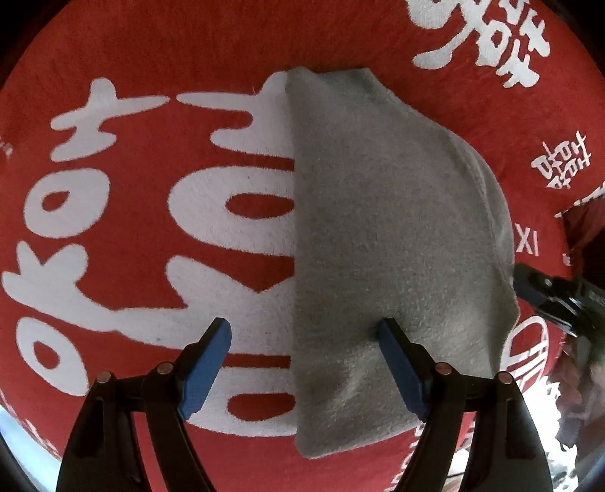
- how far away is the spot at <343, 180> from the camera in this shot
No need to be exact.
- Roughly 14cm from the viewpoint.
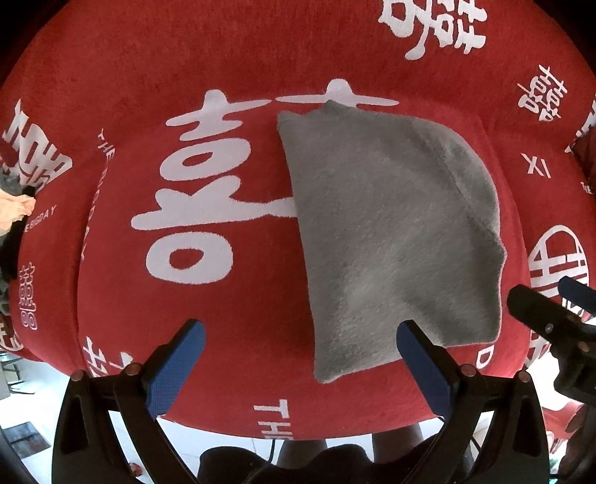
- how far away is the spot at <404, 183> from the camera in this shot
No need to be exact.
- Roughly 19cm from the viewpoint.
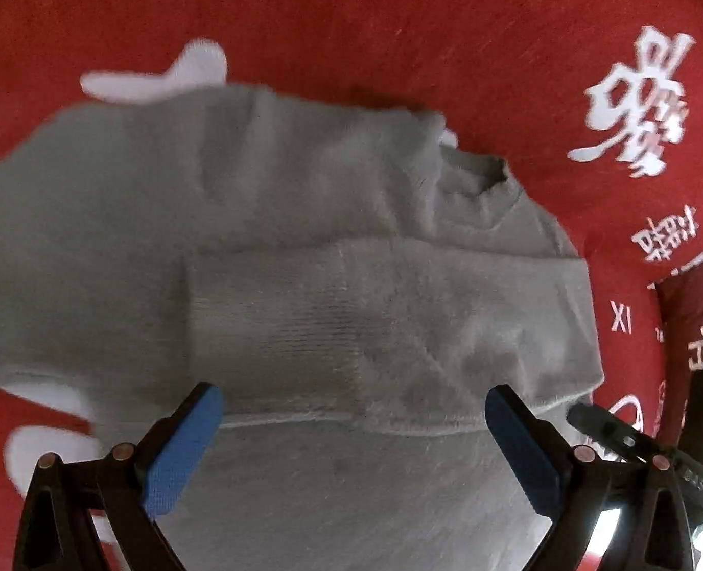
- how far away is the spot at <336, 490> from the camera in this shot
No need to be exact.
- Roughly 13cm from the viewpoint.
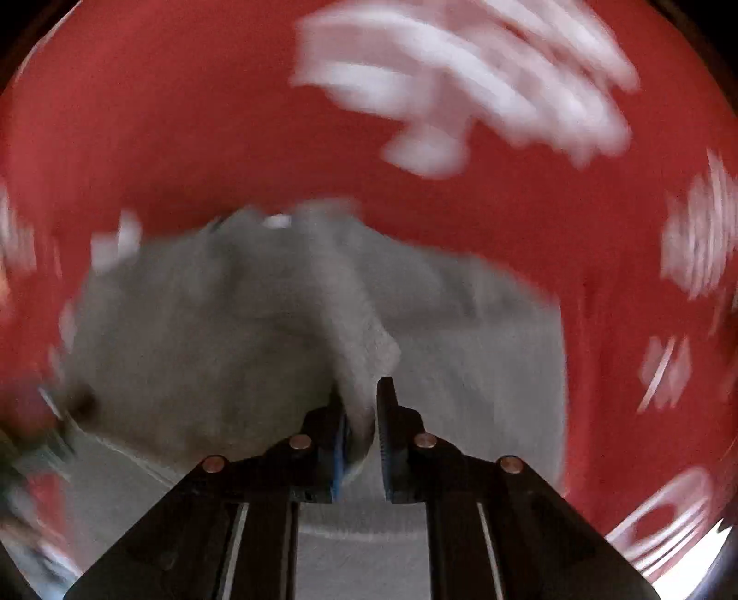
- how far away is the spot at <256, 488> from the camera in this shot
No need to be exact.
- Roughly 6cm from the viewpoint.
